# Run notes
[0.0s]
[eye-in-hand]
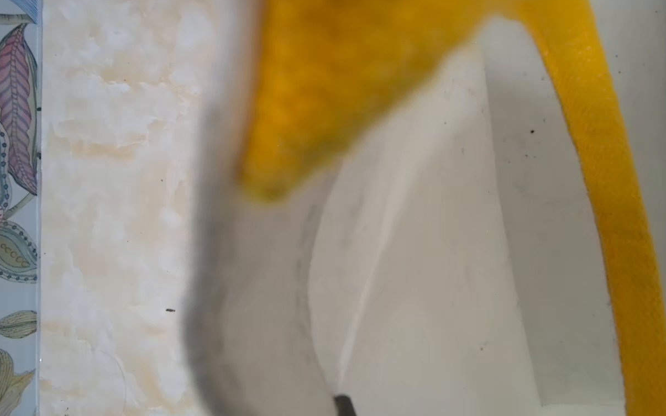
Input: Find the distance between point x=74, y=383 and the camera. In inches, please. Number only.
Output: 12.0
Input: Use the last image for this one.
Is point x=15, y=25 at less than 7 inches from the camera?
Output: no
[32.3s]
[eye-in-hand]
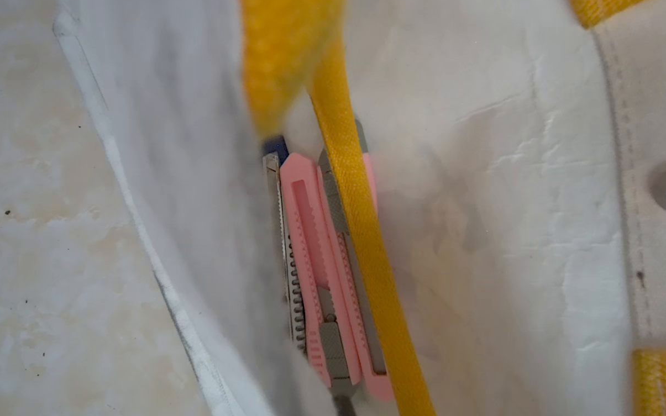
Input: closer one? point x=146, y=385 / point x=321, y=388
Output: point x=321, y=388
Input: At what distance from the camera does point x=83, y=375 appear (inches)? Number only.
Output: 10.7
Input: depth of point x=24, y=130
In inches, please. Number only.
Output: 10.6
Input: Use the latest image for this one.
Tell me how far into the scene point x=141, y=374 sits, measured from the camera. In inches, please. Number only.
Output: 10.7
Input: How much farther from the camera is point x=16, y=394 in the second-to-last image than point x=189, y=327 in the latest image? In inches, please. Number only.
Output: 3.5
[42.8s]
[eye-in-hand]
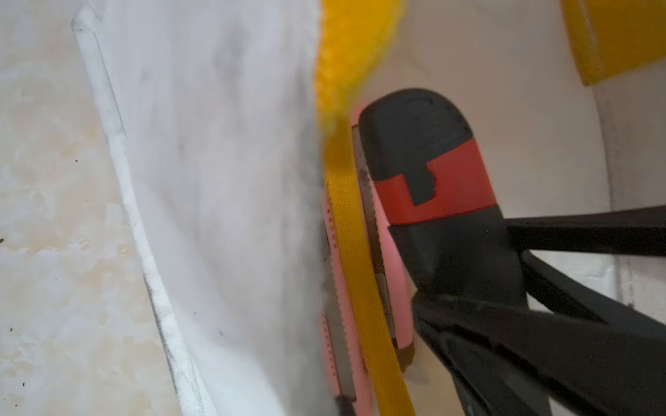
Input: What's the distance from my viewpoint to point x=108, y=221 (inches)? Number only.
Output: 10.8
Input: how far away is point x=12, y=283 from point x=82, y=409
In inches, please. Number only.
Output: 4.0
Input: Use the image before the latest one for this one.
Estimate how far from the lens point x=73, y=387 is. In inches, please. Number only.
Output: 10.7
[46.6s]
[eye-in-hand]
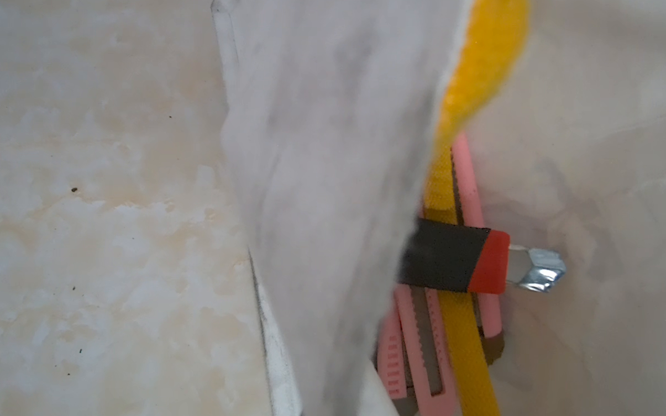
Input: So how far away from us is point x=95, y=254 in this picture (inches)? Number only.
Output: 9.9
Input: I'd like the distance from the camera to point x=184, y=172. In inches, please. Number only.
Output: 10.3
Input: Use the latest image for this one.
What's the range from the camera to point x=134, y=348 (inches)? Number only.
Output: 9.7
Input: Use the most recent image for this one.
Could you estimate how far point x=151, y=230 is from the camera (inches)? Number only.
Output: 10.1
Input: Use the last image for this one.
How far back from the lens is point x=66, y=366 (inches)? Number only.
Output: 9.5
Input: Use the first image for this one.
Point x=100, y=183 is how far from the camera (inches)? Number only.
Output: 10.8
